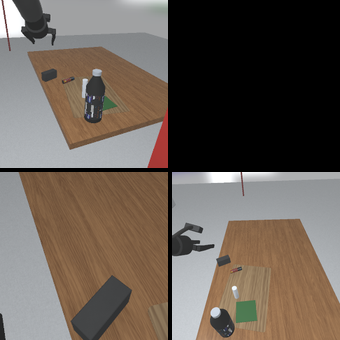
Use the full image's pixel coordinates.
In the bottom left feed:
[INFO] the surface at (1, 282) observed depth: 45.6 inches
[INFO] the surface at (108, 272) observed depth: 13.6 inches
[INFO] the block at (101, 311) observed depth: 10.6 inches
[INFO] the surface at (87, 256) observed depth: 14.2 inches
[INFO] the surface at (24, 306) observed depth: 42.8 inches
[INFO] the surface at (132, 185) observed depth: 17.4 inches
